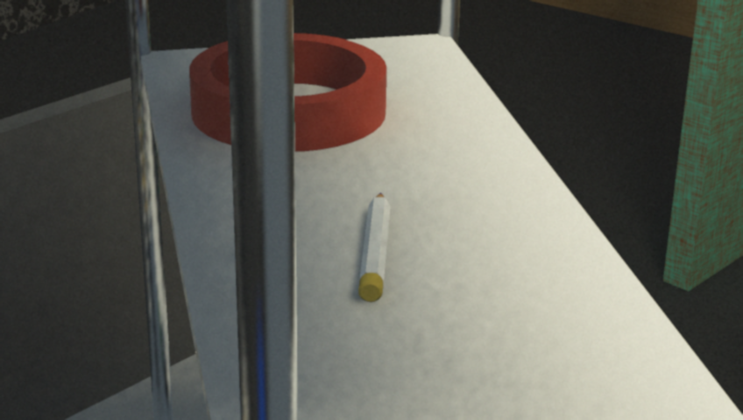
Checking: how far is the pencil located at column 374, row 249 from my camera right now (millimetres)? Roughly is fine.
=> 553 millimeters.
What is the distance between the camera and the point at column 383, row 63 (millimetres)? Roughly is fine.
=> 693 millimeters.
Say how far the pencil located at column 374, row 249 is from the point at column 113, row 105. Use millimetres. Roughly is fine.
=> 519 millimeters.
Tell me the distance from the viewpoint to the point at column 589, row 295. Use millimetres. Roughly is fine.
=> 541 millimeters.
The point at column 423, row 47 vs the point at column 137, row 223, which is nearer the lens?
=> The point at column 423, row 47.
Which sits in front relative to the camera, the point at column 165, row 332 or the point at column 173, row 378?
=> The point at column 165, row 332.
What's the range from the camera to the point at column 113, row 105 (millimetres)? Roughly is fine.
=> 1027 millimeters.
